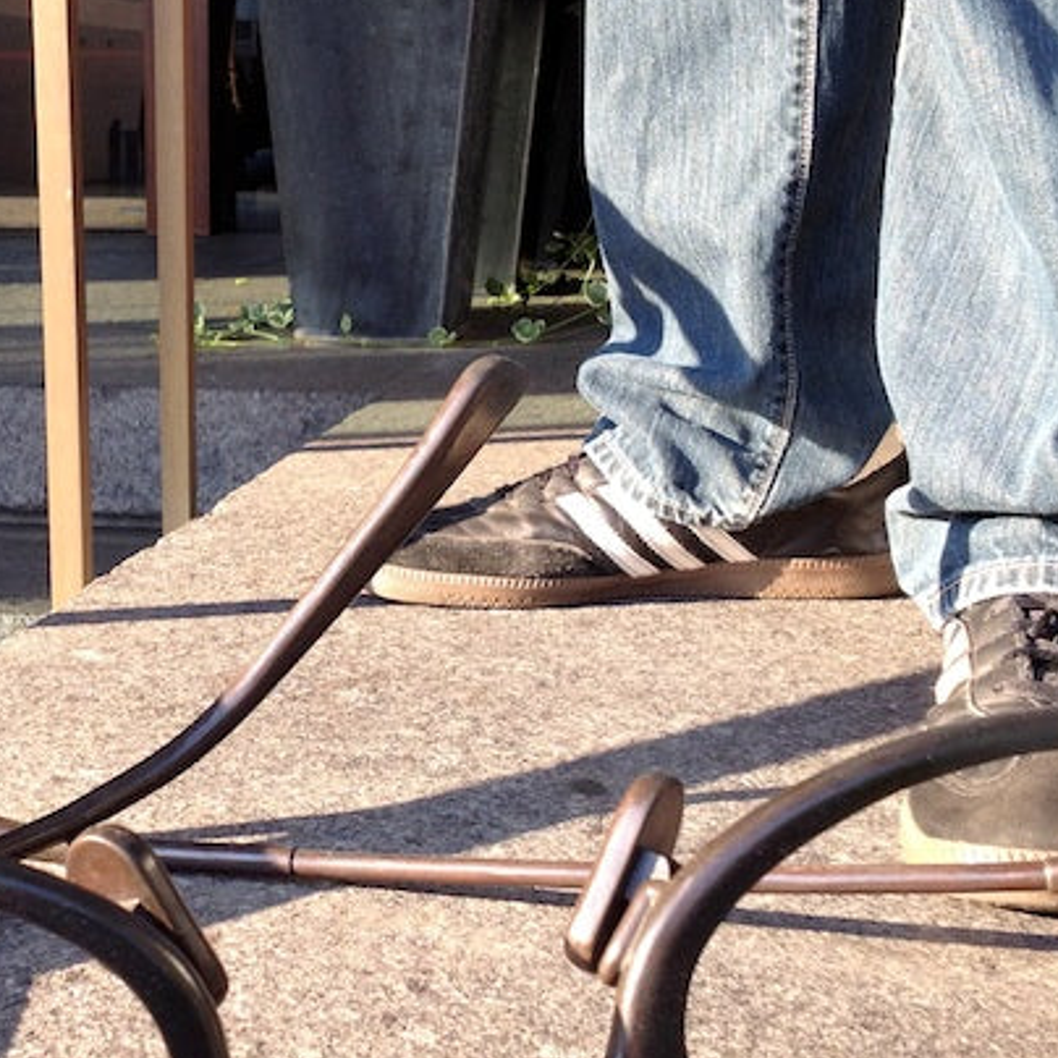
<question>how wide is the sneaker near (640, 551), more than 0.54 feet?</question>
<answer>no</answer>
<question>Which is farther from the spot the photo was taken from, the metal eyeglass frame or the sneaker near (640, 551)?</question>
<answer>The sneaker is deeper.</answer>
